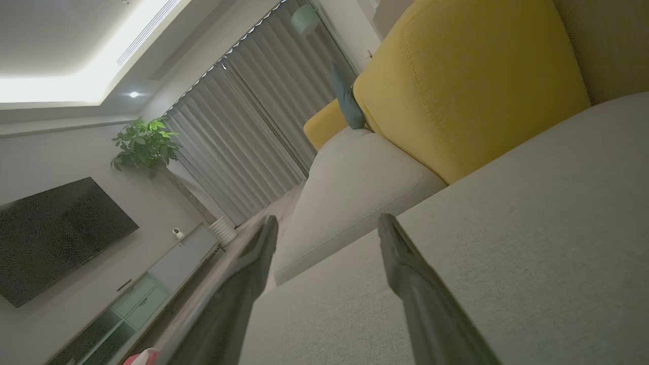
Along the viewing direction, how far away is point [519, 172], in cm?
About 34.4 cm from the camera.
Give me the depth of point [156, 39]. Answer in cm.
Roughly 283.0 cm.
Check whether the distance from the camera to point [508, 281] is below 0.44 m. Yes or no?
yes
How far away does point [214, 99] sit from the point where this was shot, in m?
I'd estimate 3.653 m.
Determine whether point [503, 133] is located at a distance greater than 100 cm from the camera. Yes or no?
no
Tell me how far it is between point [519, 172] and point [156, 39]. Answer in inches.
They're about 150.5 in apart.
